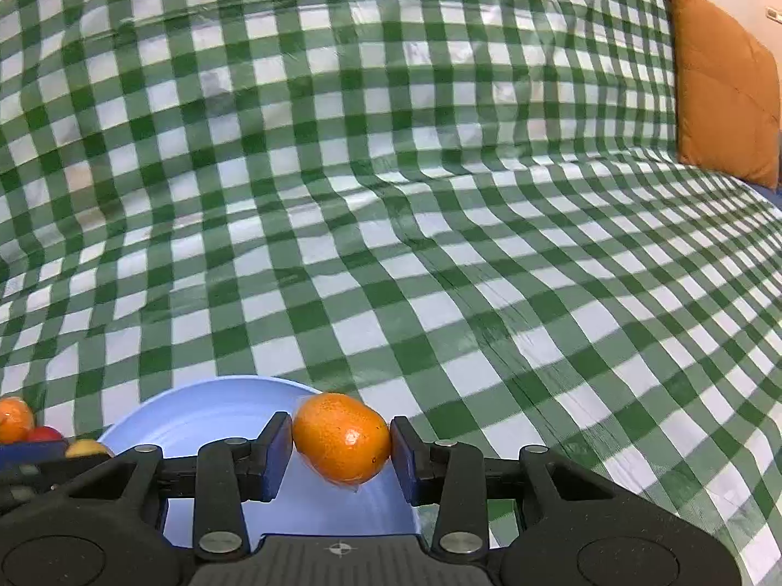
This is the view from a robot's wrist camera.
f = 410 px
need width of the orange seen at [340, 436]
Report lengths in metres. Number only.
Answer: 0.04
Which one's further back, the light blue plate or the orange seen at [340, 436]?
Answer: light blue plate
